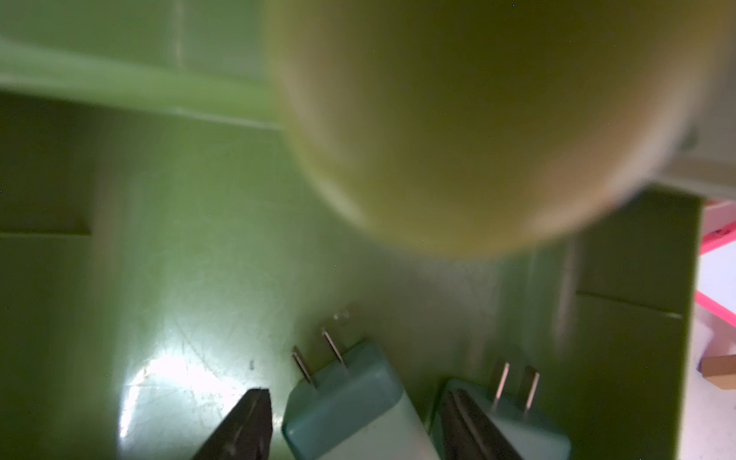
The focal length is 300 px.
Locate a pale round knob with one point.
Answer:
[480, 112]

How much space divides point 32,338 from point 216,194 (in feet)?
0.232

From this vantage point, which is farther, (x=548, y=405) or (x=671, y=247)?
(x=548, y=405)

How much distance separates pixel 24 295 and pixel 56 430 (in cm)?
5.1

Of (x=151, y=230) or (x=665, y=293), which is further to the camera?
(x=151, y=230)

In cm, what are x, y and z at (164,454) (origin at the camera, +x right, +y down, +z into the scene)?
(-8.1, 8.3, 11.4)

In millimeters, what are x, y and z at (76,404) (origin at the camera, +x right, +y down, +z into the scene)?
(-109, 61, 107)

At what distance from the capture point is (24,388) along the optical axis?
0.092 meters

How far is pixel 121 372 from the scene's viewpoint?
112 mm

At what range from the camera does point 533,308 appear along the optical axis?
12.8cm

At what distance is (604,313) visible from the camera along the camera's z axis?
10.6cm

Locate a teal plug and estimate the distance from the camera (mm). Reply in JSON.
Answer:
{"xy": [356, 427], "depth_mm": 95}

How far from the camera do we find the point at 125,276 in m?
0.112

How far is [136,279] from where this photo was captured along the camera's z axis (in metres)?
0.113

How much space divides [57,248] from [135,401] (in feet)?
0.199

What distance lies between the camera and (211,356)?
0.117 meters

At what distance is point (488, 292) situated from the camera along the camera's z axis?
0.128 m
